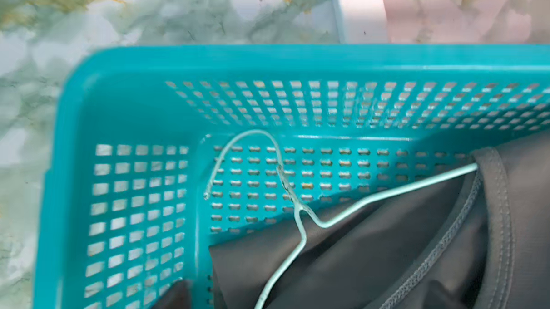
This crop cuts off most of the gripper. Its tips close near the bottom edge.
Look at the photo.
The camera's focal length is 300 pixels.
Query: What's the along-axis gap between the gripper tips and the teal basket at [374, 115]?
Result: 13.5 cm
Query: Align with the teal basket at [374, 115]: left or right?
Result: Right
